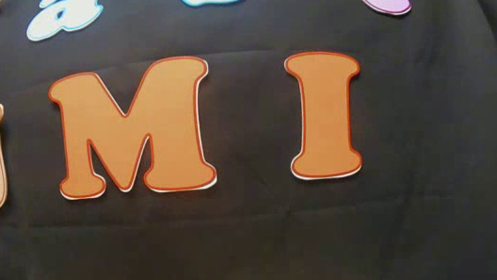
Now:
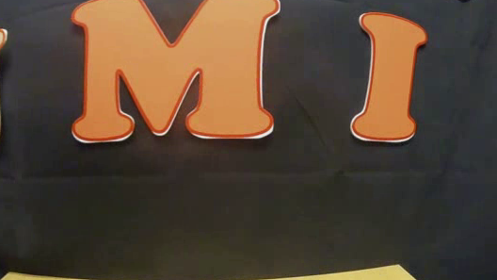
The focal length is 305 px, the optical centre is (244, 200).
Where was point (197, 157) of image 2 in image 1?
[159, 207]
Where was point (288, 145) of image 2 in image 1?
[236, 191]
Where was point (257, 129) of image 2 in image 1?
[203, 181]
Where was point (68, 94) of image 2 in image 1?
[54, 159]
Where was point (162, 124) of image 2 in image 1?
[126, 182]
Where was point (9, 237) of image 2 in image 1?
[21, 276]
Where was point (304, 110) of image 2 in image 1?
[243, 159]
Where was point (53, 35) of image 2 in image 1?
[37, 109]
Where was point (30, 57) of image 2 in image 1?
[23, 128]
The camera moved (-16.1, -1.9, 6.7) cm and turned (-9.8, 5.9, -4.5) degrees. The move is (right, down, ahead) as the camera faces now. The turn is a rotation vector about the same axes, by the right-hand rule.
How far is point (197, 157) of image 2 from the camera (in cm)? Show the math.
In image 1: (159, 207)
Lens distortion: too large to triangulate
Depth ≈ 54.4 cm
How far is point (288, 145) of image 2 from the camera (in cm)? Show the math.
In image 1: (236, 191)
Lens distortion: too large to triangulate
Depth ≈ 55.5 cm
